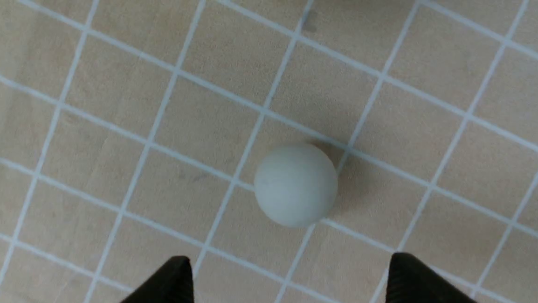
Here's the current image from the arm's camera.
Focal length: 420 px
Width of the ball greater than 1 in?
Yes
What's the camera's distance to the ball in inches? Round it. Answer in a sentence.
I'd estimate 7 in.
